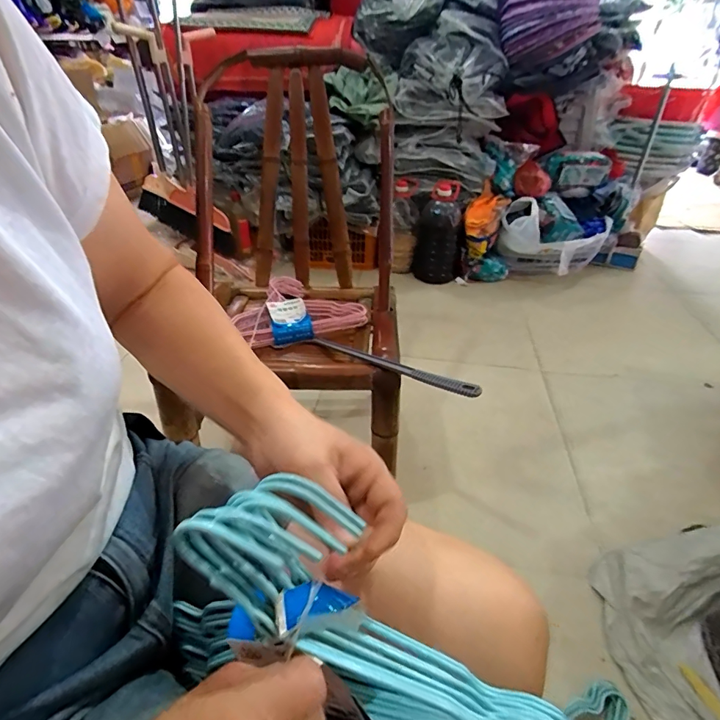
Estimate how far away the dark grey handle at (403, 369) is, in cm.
65.0
